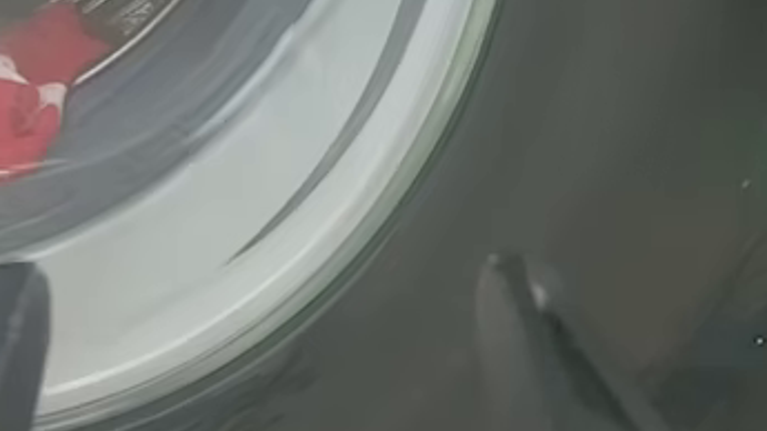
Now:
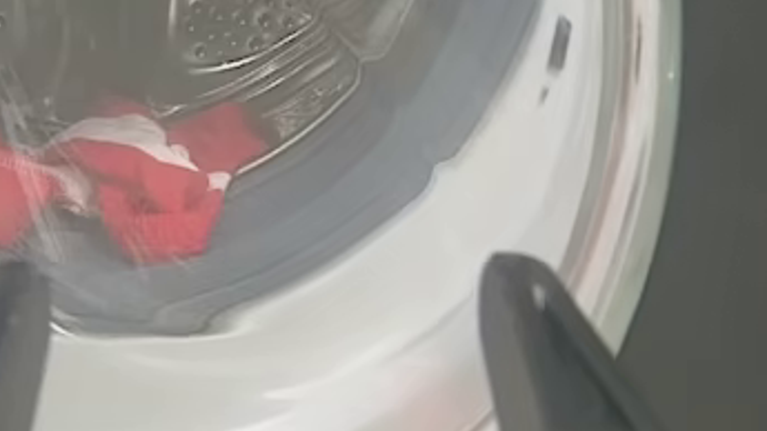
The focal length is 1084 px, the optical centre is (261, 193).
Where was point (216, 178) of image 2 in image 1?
[49, 91]
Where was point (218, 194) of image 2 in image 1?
[54, 110]
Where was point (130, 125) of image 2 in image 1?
out of view
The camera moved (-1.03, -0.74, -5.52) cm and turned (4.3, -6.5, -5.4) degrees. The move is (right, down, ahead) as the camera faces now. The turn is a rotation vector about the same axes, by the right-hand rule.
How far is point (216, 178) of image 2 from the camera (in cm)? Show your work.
Match in image 1: (49, 91)
Lens distortion: small
Without the rotation = (49, 91) rotated by (-4.3, 6.5, 5.4) degrees = (181, 160)
Parallax in x = 181 - 216 = -35 px
Pixels from centre = 181 - 261 = -80 px
Depth = (focal length * move right - pixels from centre * move ahead) / parallax = (1084 * (-1.03) - (-80) * (-5.52)) / (-35) = (-1116.52 - 441.6) / (-35) = -1558.12 / (-35) = 44.5 cm
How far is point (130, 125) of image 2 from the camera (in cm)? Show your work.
Match in image 1: out of view, so can't triangulate
Estimated depth: about 44.0 cm
